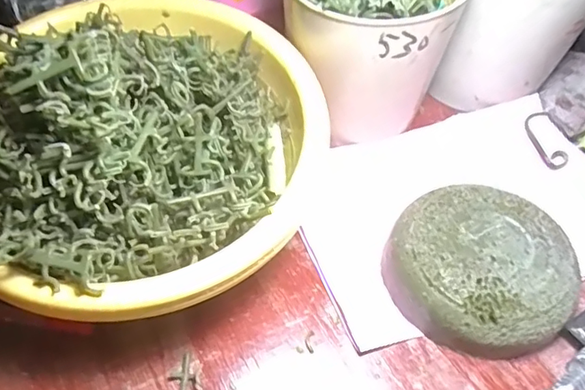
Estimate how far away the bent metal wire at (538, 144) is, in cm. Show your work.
Endpoints: (534, 112), (559, 169)
Physical span ≈ 4.5 cm
Span in pixels = √((559 − 534)² + (169 − 112)²) = 62 px
Focal length ≈ 510 px
Depth = focal length × physical span / span in pixels = 510 × 4.5 / 62 = 37.0 cm
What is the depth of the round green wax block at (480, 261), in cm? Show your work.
Endpoints: (382, 275), (581, 275)
Physical span ≈ 12.1 cm
Span in pixels = 581 − 382 = 199 px
Depth = focal length × physical span / span in pixels = 510 × 12.1 / 199 = 31.0 cm
